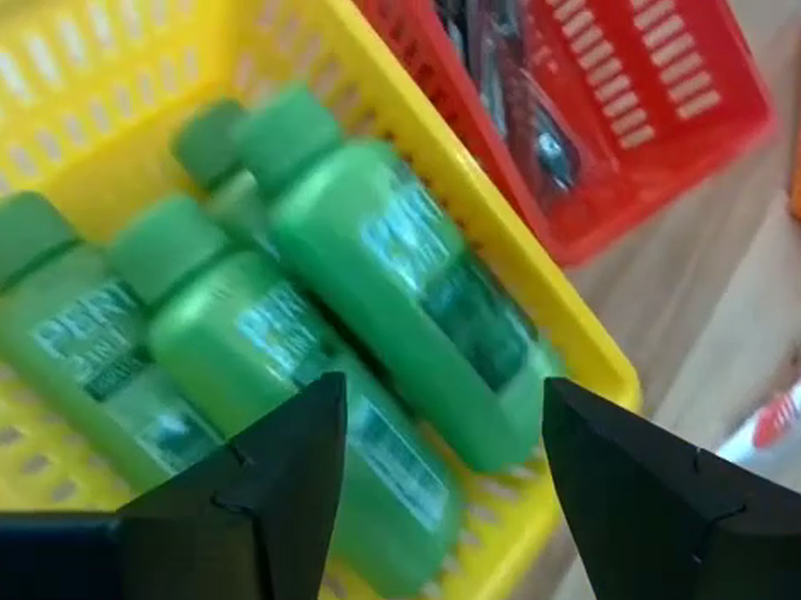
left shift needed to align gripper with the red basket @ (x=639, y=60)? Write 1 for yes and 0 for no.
0
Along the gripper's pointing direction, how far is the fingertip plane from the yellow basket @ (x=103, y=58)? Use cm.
Still 6.2 centimetres.
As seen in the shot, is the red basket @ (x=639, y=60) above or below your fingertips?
The red basket @ (x=639, y=60) appears above the fingertips in the shot.
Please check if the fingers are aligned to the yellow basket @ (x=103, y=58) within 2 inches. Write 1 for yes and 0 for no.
0
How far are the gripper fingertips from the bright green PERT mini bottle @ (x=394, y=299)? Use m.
Looks like 0.034 metres.
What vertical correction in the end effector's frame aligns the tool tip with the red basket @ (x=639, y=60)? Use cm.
It's 7.7 centimetres up in the gripper's frame.
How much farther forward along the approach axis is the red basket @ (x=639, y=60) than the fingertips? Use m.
0.174 metres or so.
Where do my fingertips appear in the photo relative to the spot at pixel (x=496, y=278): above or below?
In the photo, the fingertips are below the spot at pixel (x=496, y=278).
